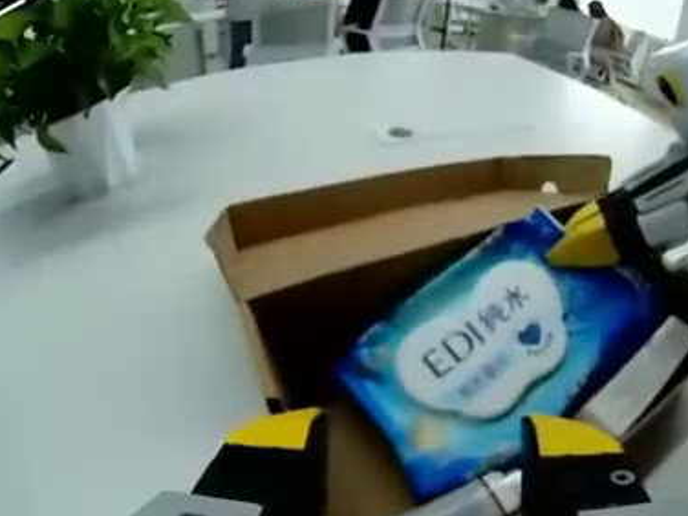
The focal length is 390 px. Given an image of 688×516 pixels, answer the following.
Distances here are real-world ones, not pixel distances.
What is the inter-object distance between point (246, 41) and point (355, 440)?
8.611 ft

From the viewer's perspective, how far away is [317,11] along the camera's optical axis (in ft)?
5.806

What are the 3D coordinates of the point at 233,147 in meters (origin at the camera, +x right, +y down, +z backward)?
(-0.174, -0.163, -0.559)

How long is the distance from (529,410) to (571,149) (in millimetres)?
517

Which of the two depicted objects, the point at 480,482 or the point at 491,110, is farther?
the point at 491,110

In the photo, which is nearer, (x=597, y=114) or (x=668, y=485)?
(x=668, y=485)

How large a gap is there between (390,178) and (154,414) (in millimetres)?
300

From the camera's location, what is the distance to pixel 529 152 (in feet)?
1.712

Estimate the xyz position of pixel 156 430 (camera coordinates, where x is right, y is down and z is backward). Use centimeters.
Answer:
(-14.1, 12.3, -23.7)

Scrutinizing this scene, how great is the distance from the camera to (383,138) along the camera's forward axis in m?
0.560

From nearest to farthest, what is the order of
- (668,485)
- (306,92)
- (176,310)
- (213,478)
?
(213,478)
(668,485)
(176,310)
(306,92)

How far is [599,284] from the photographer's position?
0.206m

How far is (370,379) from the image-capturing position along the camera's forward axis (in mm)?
217

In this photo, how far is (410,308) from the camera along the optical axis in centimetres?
23.1

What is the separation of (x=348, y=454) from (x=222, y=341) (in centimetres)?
13.7

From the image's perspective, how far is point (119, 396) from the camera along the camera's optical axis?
258mm

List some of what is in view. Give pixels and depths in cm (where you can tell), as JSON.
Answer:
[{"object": "potted plant", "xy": [66, 59]}, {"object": "blue soft wipes pack", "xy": [487, 352], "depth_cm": 20.4}, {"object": "white round table", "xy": [57, 324]}, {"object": "open cardboard shoe box", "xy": [368, 236]}, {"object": "small round port", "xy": [399, 134], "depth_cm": 56.7}]

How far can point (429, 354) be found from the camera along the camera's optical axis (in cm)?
21.3
